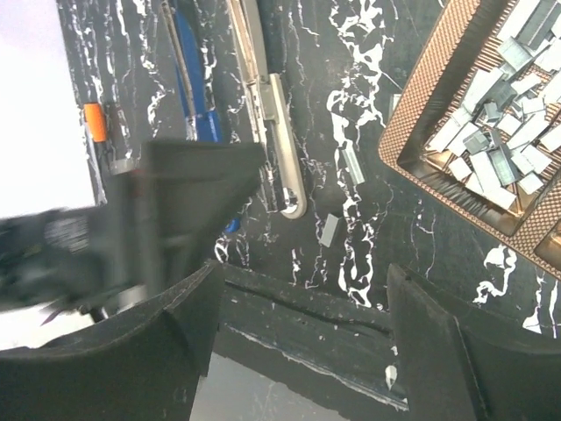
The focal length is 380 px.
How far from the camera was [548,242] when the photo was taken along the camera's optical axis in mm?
246

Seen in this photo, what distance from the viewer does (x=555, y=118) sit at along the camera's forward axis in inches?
9.51

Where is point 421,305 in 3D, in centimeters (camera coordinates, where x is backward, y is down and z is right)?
(-10.0, 2.6, 3.8)

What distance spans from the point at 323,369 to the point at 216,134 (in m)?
0.313

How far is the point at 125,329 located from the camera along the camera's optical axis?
0.084 metres

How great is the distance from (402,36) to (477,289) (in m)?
0.219

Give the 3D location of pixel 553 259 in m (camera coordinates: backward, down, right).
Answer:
(-0.233, 0.032, 0.179)

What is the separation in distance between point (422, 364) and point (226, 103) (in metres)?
0.410

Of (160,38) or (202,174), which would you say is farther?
(160,38)

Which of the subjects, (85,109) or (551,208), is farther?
(85,109)

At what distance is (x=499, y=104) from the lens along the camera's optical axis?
0.858 ft

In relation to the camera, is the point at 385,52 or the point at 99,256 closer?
the point at 99,256

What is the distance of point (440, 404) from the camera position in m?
0.087

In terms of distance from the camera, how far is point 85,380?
6.4cm

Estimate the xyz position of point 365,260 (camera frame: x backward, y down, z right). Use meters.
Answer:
(-0.376, 0.051, 0.086)

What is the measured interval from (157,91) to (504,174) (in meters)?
0.460

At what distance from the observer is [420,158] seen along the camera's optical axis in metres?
0.300

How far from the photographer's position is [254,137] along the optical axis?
1.310ft

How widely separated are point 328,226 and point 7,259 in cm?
26.3

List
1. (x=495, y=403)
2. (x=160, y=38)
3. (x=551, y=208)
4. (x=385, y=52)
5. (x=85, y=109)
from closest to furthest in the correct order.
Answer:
1. (x=495, y=403)
2. (x=551, y=208)
3. (x=385, y=52)
4. (x=160, y=38)
5. (x=85, y=109)

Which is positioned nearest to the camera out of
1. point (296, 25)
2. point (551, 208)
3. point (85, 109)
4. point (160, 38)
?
point (551, 208)

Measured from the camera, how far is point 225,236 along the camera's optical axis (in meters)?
0.515

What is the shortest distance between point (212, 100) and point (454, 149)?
0.982 feet
